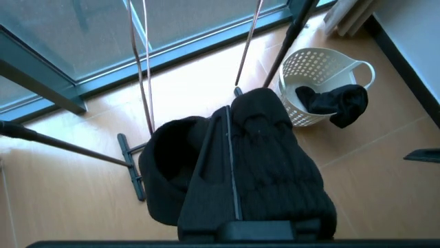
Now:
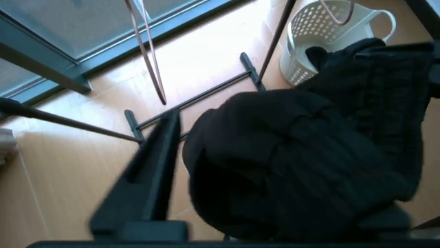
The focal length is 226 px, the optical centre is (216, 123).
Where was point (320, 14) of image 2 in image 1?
[309, 58]
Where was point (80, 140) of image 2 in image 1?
[69, 160]
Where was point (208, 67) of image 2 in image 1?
[203, 97]
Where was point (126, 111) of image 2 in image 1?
[119, 134]
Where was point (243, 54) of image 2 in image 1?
[237, 88]
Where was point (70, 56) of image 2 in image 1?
[70, 78]
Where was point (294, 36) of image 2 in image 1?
[285, 75]
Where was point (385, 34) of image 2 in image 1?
[366, 82]
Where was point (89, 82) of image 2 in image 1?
[85, 103]
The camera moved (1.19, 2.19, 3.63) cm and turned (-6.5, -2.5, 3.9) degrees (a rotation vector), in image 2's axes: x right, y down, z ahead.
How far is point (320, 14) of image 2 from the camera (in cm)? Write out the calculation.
In image 1: (309, 58)
Lens distortion: small
With the camera's turn undone = (309, 58) rotated by (6.5, 2.5, -3.9) degrees = (319, 21)
Parallax in y = 21 - 14 = 7 px, too small to triangulate
Depth by eye ≈ 111.5 cm
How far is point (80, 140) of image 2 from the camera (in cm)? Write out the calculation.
In image 1: (69, 160)
Lens distortion: small
With the camera's turn undone = (69, 160) rotated by (6.5, 2.5, -3.9) degrees = (86, 143)
Parallax in x = 86 - 80 = 6 px, too small to triangulate
Depth by eye ≈ 125.5 cm
